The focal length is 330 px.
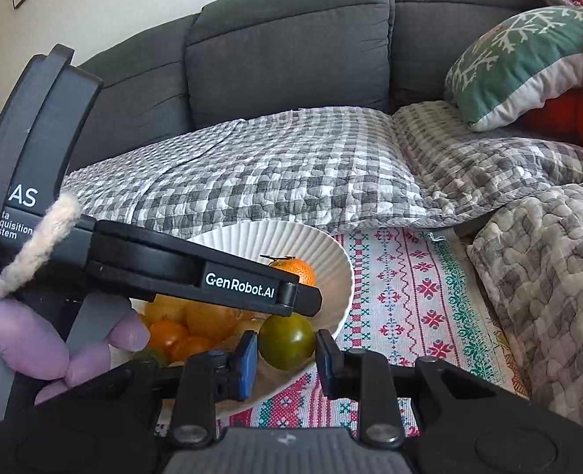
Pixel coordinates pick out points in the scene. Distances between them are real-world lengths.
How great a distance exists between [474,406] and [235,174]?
382 millimetres

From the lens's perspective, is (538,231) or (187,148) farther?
(187,148)

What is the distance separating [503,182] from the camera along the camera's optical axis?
0.248m

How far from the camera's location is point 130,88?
89.3cm

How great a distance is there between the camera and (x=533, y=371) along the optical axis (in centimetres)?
15.6

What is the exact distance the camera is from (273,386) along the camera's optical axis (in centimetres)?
15.4

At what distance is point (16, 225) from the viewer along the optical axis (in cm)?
8.2

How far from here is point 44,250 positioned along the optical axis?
86 millimetres

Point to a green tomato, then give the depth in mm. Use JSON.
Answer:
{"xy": [287, 342], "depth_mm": 133}

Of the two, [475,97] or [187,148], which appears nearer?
[475,97]

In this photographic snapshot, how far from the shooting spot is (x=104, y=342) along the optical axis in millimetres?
123

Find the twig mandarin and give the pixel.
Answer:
(296, 270)

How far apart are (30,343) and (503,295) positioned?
0.276 metres

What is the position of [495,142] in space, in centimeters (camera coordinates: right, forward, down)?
(22.8, 30.4, -11.0)

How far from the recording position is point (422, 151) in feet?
1.448

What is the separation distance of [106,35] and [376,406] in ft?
4.883

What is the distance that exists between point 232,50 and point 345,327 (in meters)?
0.811

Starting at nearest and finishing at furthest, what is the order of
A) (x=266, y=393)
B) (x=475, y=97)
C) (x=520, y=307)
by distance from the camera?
(x=266, y=393), (x=520, y=307), (x=475, y=97)

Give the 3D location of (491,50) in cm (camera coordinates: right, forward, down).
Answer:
(25.3, 30.6, -24.2)
